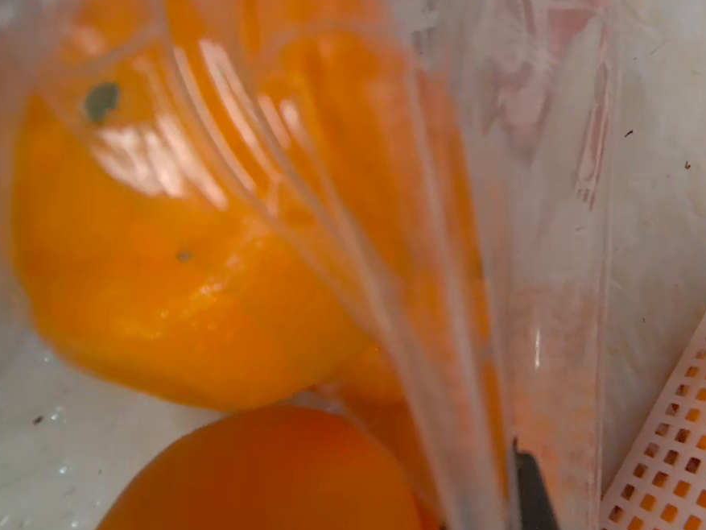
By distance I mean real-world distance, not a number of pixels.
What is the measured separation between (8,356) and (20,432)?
21 mm

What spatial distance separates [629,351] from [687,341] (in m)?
0.044

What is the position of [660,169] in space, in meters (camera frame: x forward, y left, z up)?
(0.259, -0.164, 0.046)

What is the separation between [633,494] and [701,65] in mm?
215

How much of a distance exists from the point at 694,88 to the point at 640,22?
2.05 inches

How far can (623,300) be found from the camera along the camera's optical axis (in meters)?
0.257

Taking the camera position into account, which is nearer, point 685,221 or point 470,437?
point 470,437

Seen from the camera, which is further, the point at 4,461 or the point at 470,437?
the point at 4,461

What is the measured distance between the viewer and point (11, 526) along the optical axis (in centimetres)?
18.8

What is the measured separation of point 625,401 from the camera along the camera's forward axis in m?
0.260

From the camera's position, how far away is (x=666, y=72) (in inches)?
10.07

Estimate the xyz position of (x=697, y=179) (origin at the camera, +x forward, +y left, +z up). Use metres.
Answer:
(0.270, -0.194, 0.043)

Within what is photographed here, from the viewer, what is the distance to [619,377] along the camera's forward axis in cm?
25.9

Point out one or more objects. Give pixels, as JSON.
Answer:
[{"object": "clear container", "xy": [284, 61]}]

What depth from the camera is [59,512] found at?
0.191 meters

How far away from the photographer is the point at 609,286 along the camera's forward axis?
253 millimetres

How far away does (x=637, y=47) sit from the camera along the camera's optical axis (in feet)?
0.814
